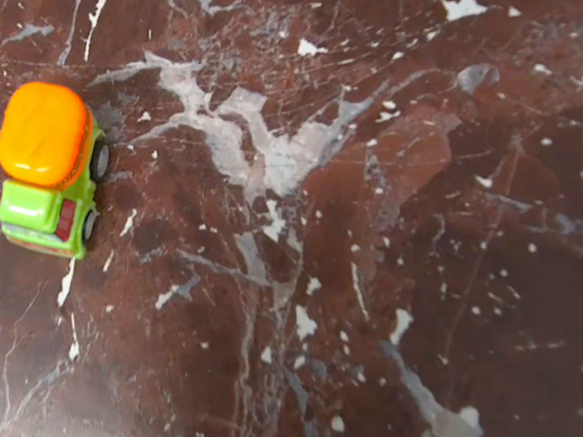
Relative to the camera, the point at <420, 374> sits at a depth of 168 mm.
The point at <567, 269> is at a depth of 175 mm.
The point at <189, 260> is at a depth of 164 mm.
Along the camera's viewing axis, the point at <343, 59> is 176 mm out.
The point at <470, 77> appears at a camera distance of 179 mm.
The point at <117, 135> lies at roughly 166 mm from the camera.
